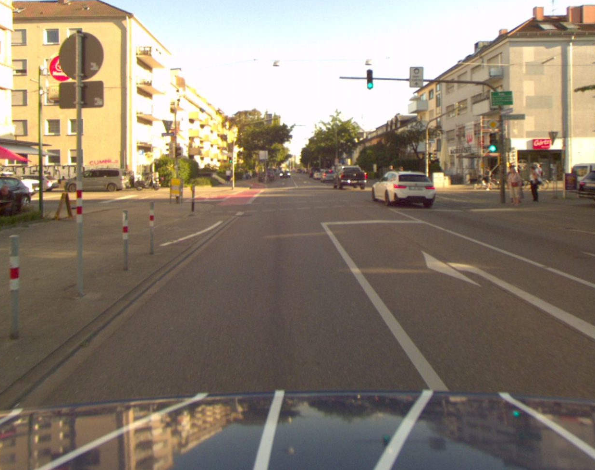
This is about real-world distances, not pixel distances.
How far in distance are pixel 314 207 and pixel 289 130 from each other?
42323 millimetres

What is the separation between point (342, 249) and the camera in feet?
29.3

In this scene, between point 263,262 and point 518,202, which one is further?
point 518,202

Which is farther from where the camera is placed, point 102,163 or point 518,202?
point 102,163

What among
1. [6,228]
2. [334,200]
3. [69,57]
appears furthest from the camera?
[334,200]

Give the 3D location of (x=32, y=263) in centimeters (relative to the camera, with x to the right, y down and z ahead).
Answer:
(-482, 49, 788)

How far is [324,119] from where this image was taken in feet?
221

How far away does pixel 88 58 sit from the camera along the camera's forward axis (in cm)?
491

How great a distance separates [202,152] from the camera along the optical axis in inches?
2511

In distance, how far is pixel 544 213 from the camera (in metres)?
15.6

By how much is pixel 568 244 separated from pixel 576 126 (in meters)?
32.9

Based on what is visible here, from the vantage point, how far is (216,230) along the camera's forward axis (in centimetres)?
1252

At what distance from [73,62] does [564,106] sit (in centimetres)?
4040

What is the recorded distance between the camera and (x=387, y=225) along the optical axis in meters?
12.3

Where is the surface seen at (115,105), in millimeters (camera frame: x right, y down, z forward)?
(-16630, -11711, 37702)

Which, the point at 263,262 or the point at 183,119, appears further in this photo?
the point at 183,119

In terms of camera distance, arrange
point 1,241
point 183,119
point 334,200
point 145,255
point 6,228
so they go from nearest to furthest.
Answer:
point 145,255 → point 1,241 → point 6,228 → point 334,200 → point 183,119

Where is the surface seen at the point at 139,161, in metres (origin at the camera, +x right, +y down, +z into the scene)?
(-14.94, -6.96, 39.88)

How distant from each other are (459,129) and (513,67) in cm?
707

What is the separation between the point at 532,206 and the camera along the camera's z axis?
58.8ft

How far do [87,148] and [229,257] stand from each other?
116ft

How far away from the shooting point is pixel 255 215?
1709 cm

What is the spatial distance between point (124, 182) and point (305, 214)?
23890 millimetres
